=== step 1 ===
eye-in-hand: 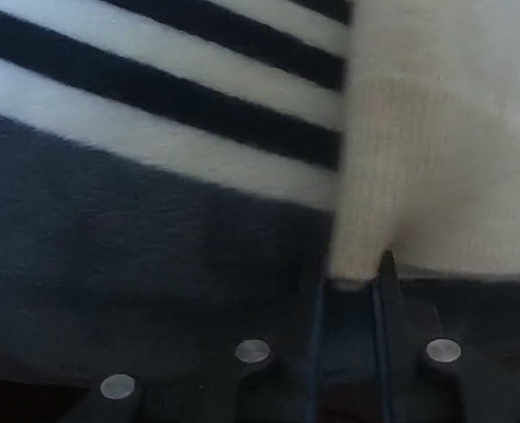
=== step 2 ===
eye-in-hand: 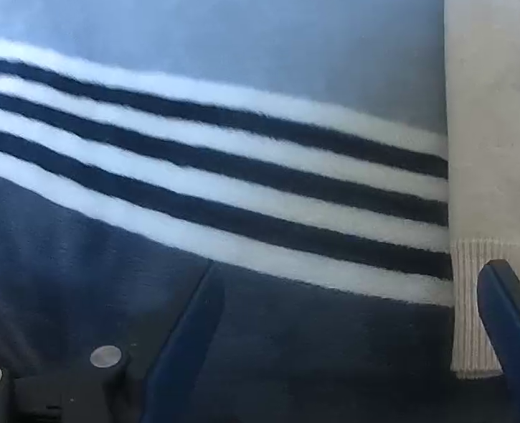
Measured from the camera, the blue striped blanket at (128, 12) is 24.8 centimeters away.
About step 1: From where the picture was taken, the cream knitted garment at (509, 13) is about 13.1 centimeters away.
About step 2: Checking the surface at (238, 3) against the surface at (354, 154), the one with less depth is the surface at (354, 154).
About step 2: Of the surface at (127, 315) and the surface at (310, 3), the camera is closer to the surface at (127, 315).
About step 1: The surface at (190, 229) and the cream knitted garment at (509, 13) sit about 13.3 centimeters from each other.
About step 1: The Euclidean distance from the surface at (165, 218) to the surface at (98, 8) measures 5.8 centimeters.
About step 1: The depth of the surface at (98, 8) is 10.2 centimeters.
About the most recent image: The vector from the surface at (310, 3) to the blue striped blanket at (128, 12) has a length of 11.5 centimeters.
